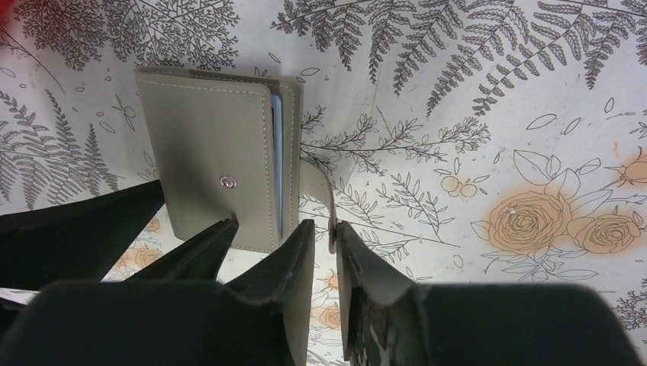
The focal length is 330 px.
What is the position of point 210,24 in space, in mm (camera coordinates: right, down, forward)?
(-54, -76, 153)

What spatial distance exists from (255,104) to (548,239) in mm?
170

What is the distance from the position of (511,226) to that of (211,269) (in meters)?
0.164

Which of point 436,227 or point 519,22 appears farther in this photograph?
point 436,227

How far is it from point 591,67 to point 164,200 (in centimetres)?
22.8

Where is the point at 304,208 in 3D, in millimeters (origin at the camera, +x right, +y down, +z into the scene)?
(-13, 13, 197)

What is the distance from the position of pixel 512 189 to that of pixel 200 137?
6.32 inches

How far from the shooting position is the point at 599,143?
150mm

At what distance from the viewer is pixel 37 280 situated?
0.155m

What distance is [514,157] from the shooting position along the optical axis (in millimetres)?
160

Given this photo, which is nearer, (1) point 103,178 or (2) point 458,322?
(2) point 458,322

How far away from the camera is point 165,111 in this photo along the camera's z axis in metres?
0.160

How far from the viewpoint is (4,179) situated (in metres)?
0.230

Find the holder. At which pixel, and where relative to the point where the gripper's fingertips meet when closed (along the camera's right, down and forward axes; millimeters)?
(217, 146), offset (-54, -39, 14)

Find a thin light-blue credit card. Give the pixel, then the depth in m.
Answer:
(277,146), 0.162 m

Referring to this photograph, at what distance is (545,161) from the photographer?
158 millimetres

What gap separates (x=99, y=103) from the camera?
0.185m

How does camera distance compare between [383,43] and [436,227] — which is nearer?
[383,43]

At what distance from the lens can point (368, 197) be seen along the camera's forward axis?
0.610 ft
